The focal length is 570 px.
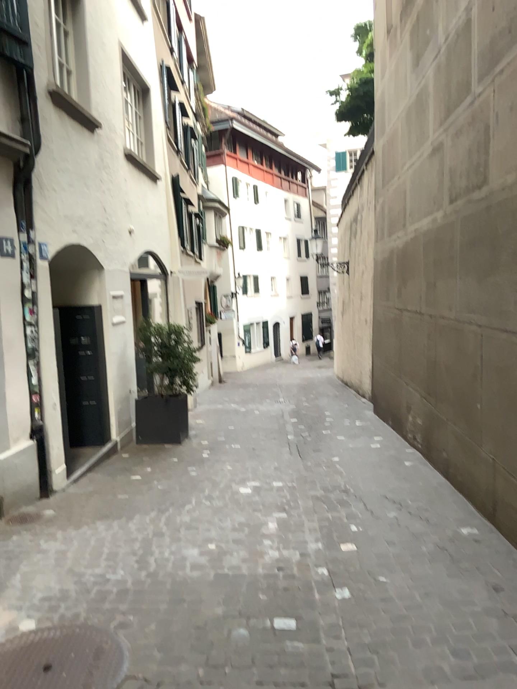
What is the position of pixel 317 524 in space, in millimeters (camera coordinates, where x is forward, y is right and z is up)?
(4219, 427, -1340)

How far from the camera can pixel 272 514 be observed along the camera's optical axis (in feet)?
14.7

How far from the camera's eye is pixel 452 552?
3607mm

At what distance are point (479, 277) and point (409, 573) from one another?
2.11 metres

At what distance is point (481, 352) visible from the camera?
415 cm

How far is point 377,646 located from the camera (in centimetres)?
264

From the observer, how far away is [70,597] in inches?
125

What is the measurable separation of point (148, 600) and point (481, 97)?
387 centimetres

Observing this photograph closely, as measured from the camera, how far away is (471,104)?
4191mm

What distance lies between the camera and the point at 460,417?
15.2 ft

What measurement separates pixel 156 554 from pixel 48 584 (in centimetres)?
68

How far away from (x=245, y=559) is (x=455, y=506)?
1785mm

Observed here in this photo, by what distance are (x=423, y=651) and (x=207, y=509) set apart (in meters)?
2.35

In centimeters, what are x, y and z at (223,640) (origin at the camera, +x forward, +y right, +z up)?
(273, -17, -142)

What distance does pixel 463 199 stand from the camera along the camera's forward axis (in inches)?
173

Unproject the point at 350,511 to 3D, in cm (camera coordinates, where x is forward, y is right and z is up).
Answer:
(447, 70, -132)

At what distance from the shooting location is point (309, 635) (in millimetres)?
2754
